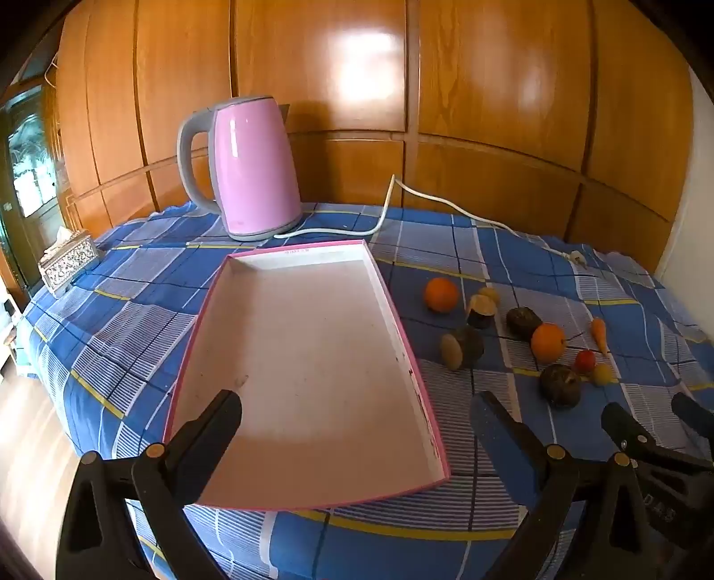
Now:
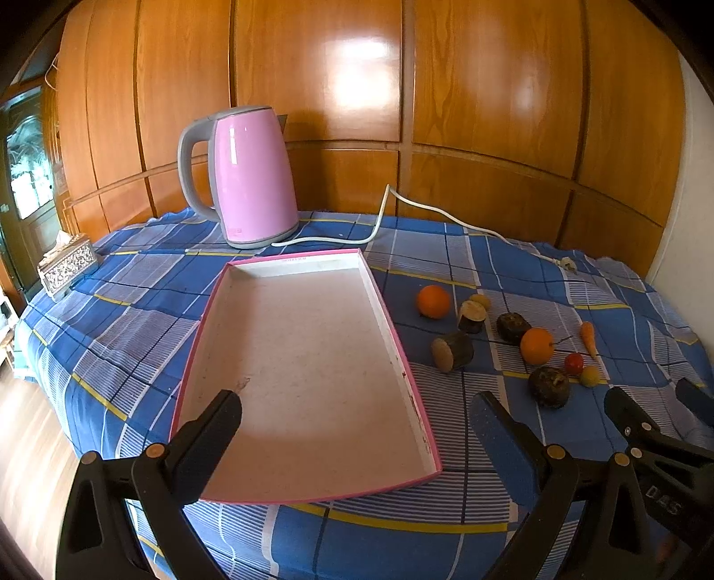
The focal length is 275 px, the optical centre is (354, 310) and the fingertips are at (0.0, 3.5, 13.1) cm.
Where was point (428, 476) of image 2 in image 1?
[435, 482]
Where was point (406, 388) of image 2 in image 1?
[413, 387]
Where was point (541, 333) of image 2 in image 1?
[552, 329]
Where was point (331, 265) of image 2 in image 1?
[335, 257]
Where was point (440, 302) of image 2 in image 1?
[448, 296]
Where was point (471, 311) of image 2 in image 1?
[480, 305]
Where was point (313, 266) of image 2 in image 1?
[316, 258]
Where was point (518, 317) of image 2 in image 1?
[529, 312]
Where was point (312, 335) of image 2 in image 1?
[313, 330]
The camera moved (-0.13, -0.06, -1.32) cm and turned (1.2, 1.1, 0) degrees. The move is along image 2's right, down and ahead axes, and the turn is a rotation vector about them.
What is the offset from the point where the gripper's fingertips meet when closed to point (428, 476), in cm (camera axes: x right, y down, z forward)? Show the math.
Match in image 1: (435, 482)
Lens distortion: too large to triangulate
Depth ≈ 14.2 cm
Right of the camera ≈ 4.5 cm
Down from the camera ≈ 10.2 cm
From the fingertips = (right, down, depth) − fingertips = (4.5, 10.2, 14.2) − (0.0, 3.5, 13.1) = (4.5, 6.7, 1.1) cm
Between the fingers? no
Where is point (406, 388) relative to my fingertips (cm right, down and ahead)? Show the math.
Match in image 1: (413, 387)
Lens distortion: small
With the camera's turn undone = (413, 387) rotated by (-1.2, -1.1, 0) degrees = (408, 393)
Disparity in y = 393 − 388 = 5 px, too small to triangulate
Depth ≈ 21.4 cm
Right of the camera ≈ 4.2 cm
Down from the camera ≈ 6.3 cm
From the fingertips = (right, down, depth) − fingertips = (4.2, 6.3, 21.4) − (0.0, 3.5, 13.1) = (4.2, 2.8, 8.3) cm
Between the fingers? no
